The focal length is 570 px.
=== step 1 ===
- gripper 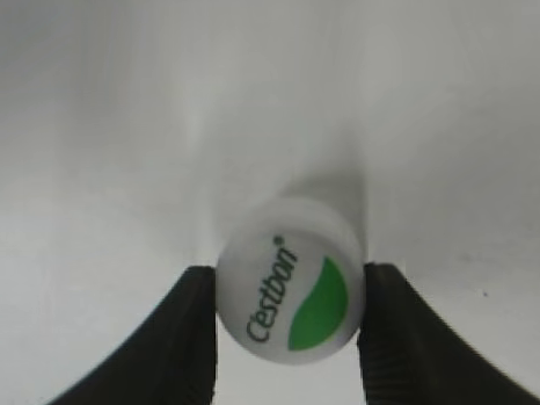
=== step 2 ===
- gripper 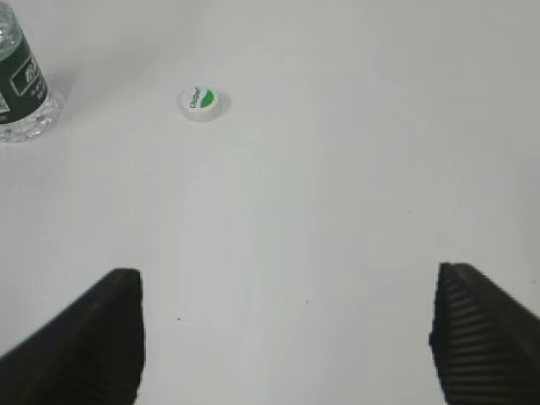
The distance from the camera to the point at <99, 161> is 44.1 centimetres.
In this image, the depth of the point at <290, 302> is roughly 37.4 centimetres.
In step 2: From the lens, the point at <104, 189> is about 42.6 centimetres away.
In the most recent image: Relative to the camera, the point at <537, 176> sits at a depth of 42.9 centimetres.
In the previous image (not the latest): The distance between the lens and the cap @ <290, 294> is 11.3 centimetres.
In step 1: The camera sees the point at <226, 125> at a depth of 11.5 centimetres.
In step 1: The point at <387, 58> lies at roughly 10.7 centimetres from the camera.
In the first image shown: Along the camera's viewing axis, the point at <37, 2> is 11.2 centimetres out.
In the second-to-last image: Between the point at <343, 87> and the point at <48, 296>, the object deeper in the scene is the point at <48, 296>.
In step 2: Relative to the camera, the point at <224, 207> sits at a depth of 41.7 centimetres.
